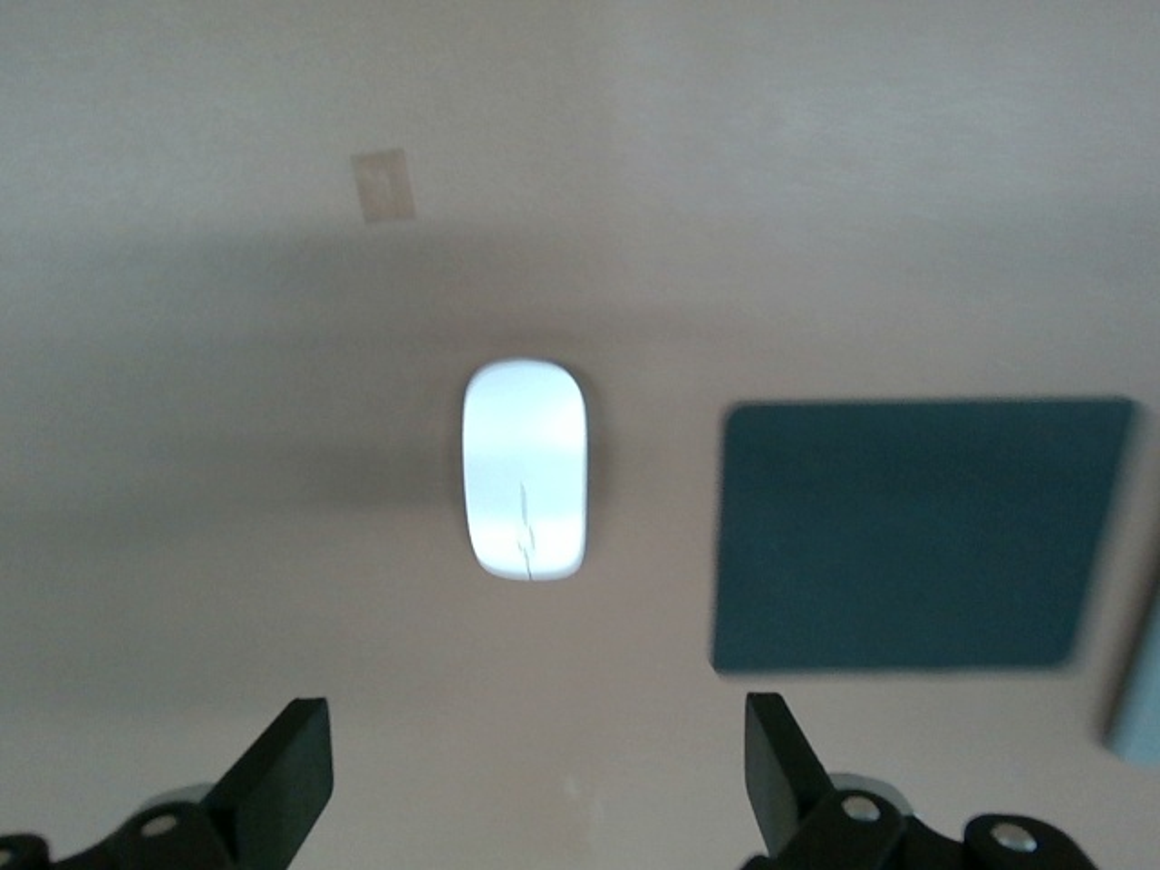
From where this photo was taken, how far away is the mouse in centimeters?

Around 34.2 cm.

What is the true length of the mouse, not its size in pixels in centimeters?

Around 11.4 cm.

Let's figure out how wide the mouse is. Give it in centimeters.

Around 6.1 cm.

